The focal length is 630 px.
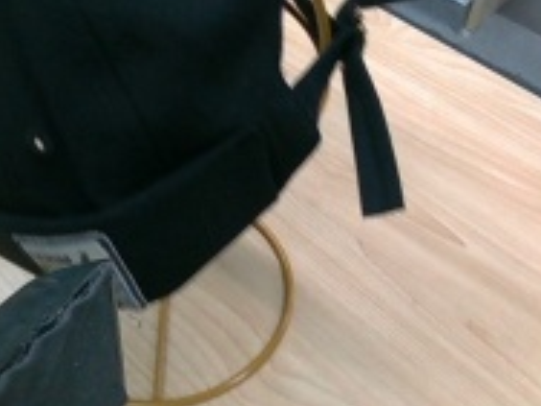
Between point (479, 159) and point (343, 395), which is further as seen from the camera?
point (479, 159)

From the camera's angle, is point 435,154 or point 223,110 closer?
point 223,110

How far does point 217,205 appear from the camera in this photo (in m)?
0.192

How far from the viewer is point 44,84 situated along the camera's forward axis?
17.0 cm

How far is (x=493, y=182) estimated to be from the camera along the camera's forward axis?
46.7 centimetres

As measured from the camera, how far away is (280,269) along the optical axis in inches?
16.05

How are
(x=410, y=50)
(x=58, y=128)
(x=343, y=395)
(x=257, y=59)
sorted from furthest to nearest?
(x=410, y=50) → (x=343, y=395) → (x=257, y=59) → (x=58, y=128)

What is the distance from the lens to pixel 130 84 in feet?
0.567

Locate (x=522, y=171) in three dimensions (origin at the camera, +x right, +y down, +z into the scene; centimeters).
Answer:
(19.7, -2.5, 47.6)

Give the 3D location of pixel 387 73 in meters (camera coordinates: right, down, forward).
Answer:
(0.103, -0.112, 0.546)

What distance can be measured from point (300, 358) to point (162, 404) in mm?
83

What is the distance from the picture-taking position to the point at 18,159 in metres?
0.181

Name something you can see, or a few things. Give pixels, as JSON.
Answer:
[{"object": "white label", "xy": [82, 257]}]

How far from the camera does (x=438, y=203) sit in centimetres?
45.1

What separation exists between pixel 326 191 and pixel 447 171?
0.322 feet

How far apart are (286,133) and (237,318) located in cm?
19.9

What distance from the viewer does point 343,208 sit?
44.2 cm

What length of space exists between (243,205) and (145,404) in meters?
0.190
